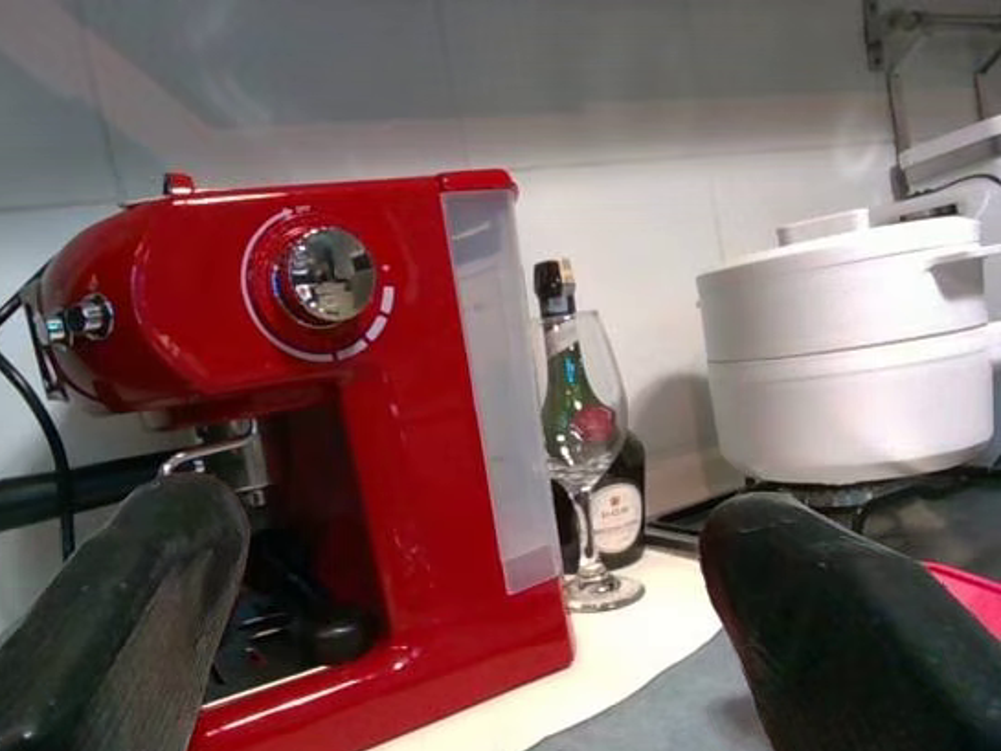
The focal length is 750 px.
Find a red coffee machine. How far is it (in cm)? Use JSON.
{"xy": [337, 322], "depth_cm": 35.2}
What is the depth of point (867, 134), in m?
0.89
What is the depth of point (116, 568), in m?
0.07
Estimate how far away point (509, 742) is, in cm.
36.5
